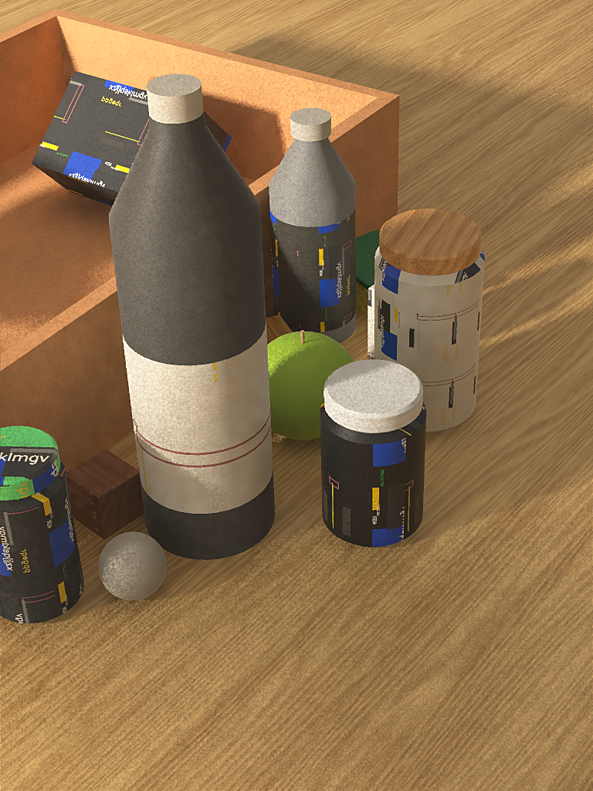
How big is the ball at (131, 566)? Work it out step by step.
Real span ≈ 4.2 cm
Edges: (108, 590), (156, 542)
Span in the image = √((156 − 108)² + (590 − 542)²) = 68 px
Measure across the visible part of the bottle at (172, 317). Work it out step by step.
Real span ≈ 8.6 cm
Edges: (121, 320), (265, 313)
Span in the image = √((265 − 121)² + (320 − 313)²) = 144 px
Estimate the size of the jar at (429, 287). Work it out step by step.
Real span ≈ 16.0 cm
Edges: (428, 432), (430, 208)
Span in the image = √((430 − 428)² + (432 − 208)²) = 224 px
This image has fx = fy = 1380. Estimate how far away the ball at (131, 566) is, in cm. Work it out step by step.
Distance = focal length × real span / span in the image = 1380 × 4.2 / 68 = 85.2 cm
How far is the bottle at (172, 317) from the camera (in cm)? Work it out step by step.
Distance = focal length × real span / span in the image = 1380 × 8.6 / 144 = 82.4 cm
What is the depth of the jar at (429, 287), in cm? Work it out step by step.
Distance = focal length × real span / span in the image = 1380 × 16.0 / 224 = 98.6 cm
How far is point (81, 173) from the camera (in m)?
1.226
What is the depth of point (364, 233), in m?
1.217
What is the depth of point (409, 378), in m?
0.867
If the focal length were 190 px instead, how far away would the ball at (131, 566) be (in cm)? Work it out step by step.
Distance = focal length × real span / span in the image = 190 × 4.2 / 68 = 11.7 cm
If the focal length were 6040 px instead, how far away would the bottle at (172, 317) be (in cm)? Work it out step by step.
Distance = focal length × real span / span in the image = 6040 × 8.6 / 144 = 360.7 cm
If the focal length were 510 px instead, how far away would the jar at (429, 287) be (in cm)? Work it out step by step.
Distance = focal length × real span / span in the image = 510 × 16.0 / 224 = 36.4 cm
